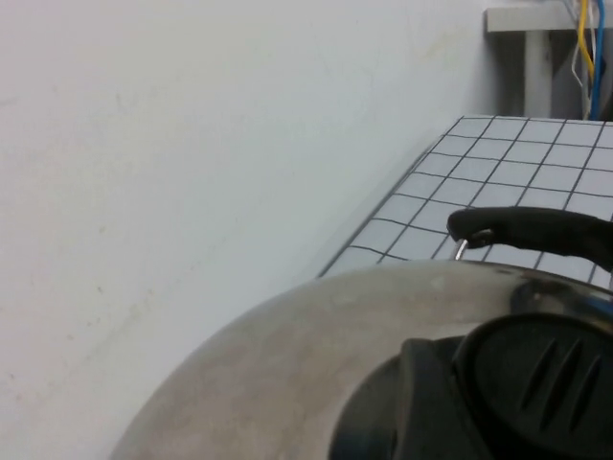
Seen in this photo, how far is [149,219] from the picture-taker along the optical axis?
12.53 inches

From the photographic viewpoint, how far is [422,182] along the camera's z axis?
0.52 meters

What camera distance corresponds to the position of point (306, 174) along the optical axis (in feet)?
1.44

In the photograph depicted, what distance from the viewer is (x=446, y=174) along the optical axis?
521 millimetres

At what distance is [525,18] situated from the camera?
0.73 metres

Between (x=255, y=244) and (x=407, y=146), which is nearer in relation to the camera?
(x=255, y=244)

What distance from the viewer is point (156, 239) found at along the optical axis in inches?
12.74

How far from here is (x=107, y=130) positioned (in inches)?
11.40

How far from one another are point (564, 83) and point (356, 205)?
0.52m

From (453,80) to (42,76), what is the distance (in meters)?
0.51

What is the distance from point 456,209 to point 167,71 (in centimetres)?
26.1

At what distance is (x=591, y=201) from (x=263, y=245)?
26.1cm

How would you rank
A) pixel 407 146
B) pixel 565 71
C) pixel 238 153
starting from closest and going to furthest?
pixel 238 153
pixel 407 146
pixel 565 71

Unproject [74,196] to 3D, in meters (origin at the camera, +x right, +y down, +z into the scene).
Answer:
(-0.109, -0.019, 0.278)

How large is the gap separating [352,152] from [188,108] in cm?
19.5

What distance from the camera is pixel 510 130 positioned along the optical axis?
571 mm

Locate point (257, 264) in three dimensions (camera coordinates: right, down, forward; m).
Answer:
(-0.031, 0.019, 0.400)

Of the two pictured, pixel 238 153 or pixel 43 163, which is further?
pixel 238 153

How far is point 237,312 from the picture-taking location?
388 millimetres

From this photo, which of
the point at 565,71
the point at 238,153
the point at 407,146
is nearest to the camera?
the point at 238,153

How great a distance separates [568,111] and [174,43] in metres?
0.74

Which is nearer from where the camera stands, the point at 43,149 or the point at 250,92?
the point at 43,149

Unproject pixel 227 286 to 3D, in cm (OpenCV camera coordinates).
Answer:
(-4.9, 3.2, 37.7)
